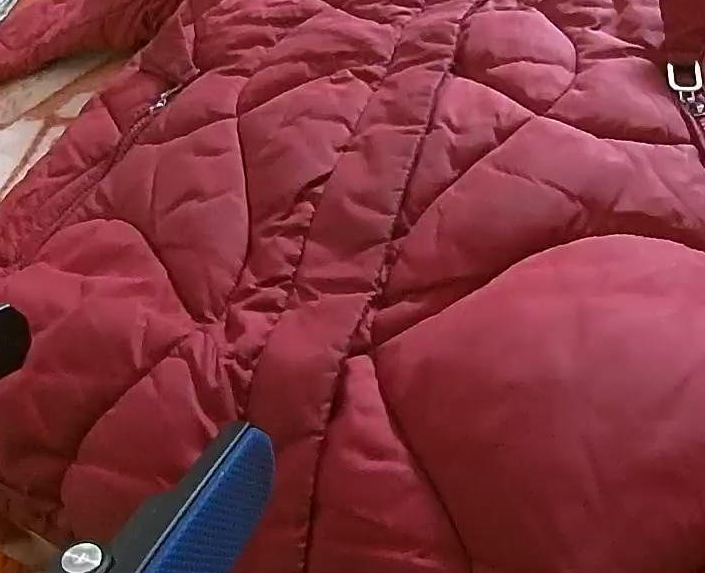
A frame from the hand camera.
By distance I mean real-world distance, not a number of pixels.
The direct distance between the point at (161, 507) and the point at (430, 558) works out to 92 millimetres.
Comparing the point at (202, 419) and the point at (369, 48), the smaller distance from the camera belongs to the point at (202, 419).
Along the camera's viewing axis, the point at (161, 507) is 92 millimetres out.
